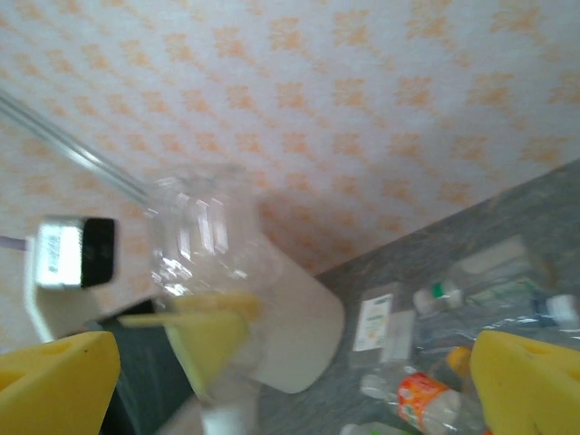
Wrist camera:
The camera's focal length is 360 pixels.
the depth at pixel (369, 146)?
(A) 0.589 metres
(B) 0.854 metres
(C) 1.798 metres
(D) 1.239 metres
A
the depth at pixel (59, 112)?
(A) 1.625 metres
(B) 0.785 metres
B
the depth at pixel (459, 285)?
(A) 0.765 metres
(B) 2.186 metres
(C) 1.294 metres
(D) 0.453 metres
D
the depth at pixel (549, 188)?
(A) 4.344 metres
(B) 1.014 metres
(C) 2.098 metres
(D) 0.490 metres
D
